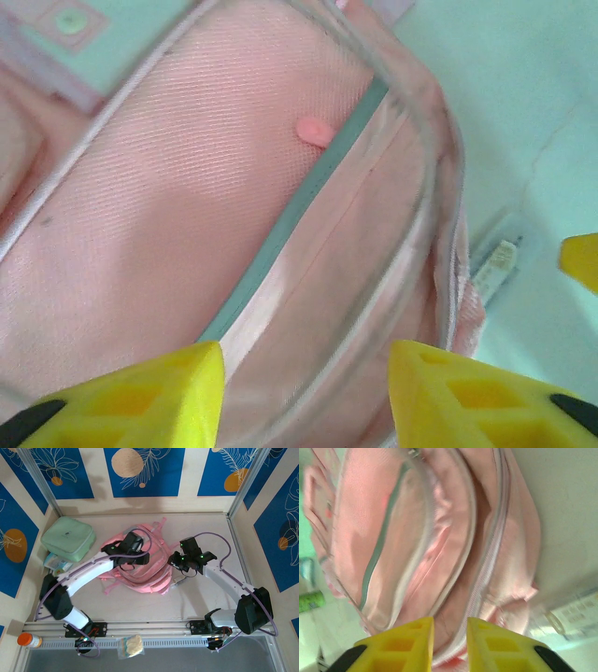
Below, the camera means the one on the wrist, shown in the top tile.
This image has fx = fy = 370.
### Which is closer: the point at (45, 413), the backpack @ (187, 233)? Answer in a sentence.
Between the backpack @ (187, 233) and the point at (45, 413), the nearer to the camera turns out to be the point at (45, 413).

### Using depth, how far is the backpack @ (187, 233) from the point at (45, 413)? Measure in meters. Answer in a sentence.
From the backpack @ (187, 233) to the point at (45, 413) it is 0.121 m.

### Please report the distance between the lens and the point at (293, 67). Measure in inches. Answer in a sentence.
The camera sees the point at (293, 67) at a depth of 7.8 in.

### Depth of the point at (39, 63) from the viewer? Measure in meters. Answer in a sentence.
In this image, the depth of the point at (39, 63) is roughly 0.174 m.

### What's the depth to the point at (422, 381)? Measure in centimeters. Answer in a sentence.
The depth of the point at (422, 381) is 7.0 cm.

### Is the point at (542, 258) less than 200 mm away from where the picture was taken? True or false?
False.

